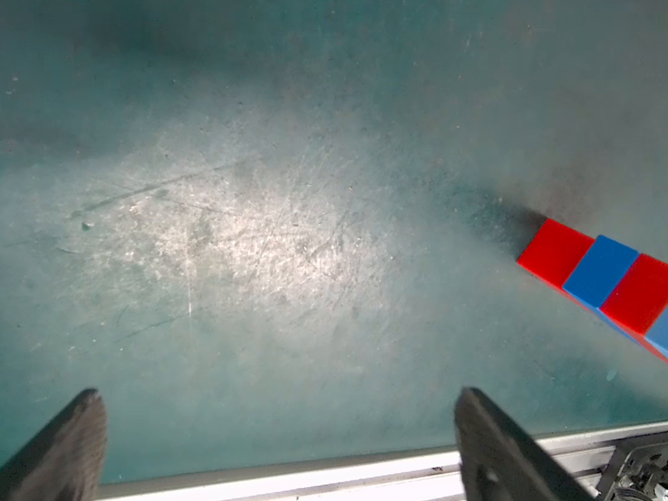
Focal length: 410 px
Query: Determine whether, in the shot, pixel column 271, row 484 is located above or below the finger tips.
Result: below
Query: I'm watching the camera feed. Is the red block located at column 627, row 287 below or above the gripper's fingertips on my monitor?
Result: above
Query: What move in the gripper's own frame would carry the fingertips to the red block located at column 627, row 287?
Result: 15.6 cm right, then 3.1 cm down, then 8.3 cm forward
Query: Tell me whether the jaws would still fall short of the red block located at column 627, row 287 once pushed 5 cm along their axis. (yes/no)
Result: yes
